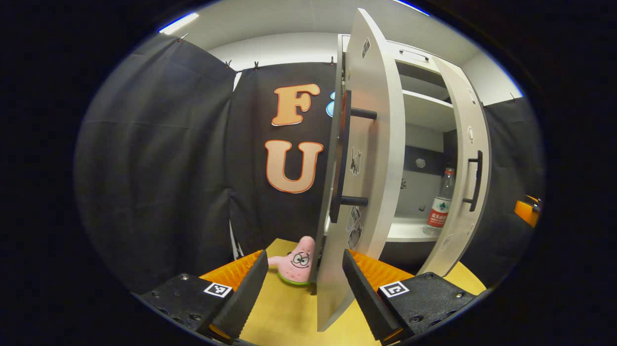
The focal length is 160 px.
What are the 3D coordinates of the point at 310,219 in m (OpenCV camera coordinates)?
(0.011, 0.291, 0.836)

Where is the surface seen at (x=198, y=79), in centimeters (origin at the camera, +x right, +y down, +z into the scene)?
(-60.6, -59.7, 55.7)

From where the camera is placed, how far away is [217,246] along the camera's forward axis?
708 mm

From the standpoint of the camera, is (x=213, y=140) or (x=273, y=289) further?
(x=213, y=140)

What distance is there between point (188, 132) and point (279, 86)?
63.5 cm

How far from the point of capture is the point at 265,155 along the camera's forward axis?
0.87m

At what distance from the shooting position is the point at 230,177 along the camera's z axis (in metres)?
0.82

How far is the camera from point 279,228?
872 millimetres

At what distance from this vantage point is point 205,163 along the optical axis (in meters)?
0.69

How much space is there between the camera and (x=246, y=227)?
873mm

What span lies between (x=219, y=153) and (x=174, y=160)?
274 millimetres

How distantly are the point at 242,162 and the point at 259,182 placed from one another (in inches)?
6.60

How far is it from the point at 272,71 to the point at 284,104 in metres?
0.39

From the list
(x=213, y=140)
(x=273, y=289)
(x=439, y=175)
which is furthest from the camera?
(x=213, y=140)

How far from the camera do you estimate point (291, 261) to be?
1.564ft

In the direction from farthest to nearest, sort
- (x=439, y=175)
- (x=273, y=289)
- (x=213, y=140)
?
1. (x=213, y=140)
2. (x=439, y=175)
3. (x=273, y=289)

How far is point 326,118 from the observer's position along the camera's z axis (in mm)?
809

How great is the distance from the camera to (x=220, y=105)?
0.75m

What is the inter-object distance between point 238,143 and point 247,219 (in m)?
0.52

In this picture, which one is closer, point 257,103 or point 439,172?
point 439,172

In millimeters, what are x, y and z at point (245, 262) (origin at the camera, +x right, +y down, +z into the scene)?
(-53, 86, 106)

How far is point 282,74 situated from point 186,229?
1.20 m
